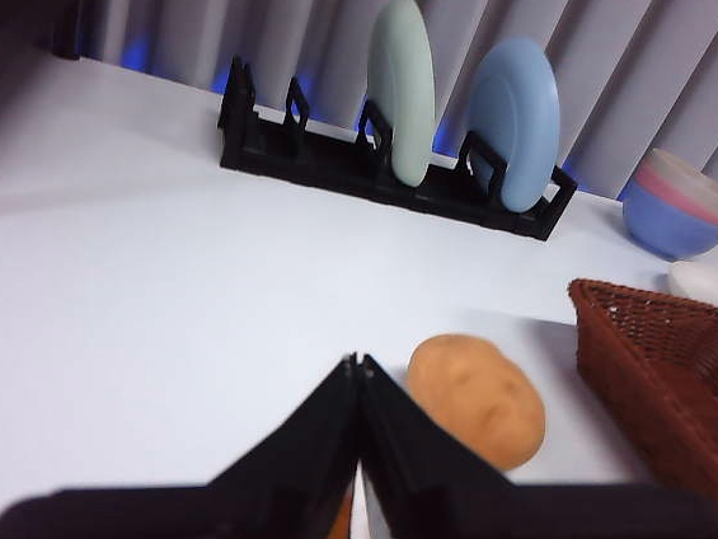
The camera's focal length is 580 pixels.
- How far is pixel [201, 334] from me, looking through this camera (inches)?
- 14.3 in or so.
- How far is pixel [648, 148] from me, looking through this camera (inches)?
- 37.5 in or so.
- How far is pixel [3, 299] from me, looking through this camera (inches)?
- 13.0 in or so.
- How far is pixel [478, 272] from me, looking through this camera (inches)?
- 22.5 in or so.
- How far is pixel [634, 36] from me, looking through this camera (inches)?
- 33.2 in or so.
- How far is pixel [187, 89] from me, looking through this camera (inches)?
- 27.9 in or so.
